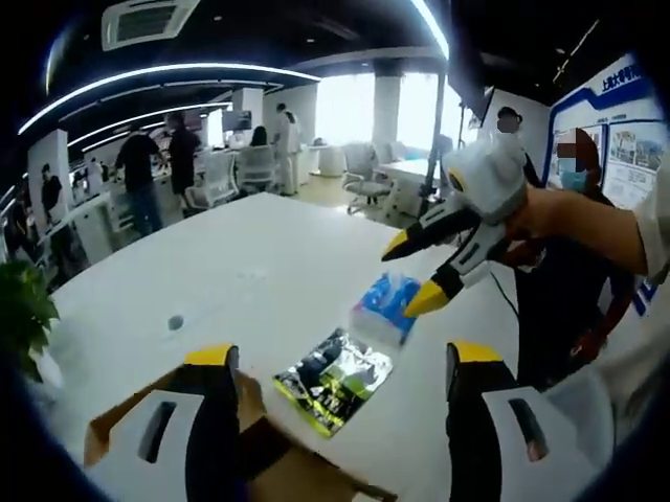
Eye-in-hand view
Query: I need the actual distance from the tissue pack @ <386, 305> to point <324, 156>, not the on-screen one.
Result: I get 4.583 m.
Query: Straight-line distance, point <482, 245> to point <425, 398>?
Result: 0.236 m
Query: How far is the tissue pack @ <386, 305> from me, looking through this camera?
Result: Around 0.356 m.
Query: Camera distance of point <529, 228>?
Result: The depth is 0.171 m.
